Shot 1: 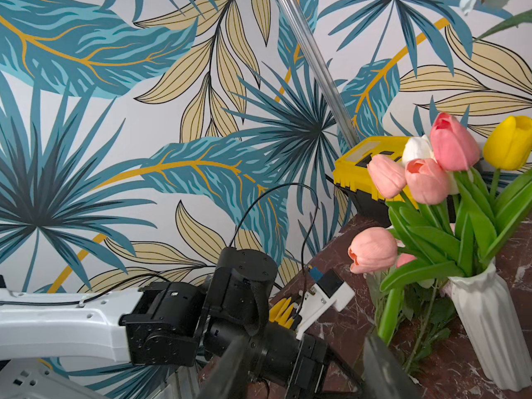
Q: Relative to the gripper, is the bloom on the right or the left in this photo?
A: right
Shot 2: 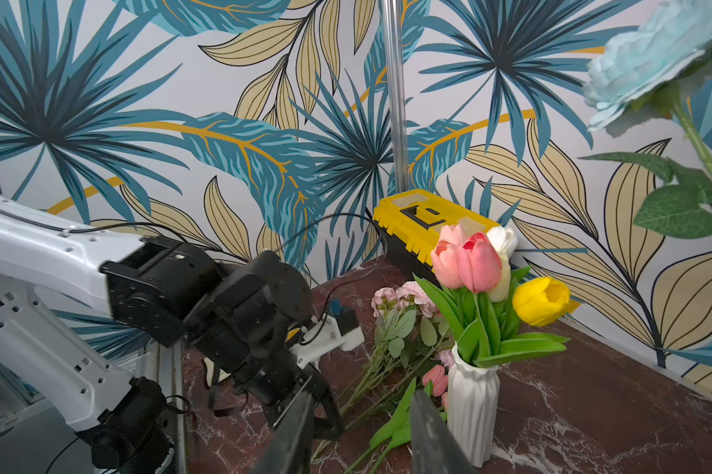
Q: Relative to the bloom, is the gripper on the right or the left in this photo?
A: left
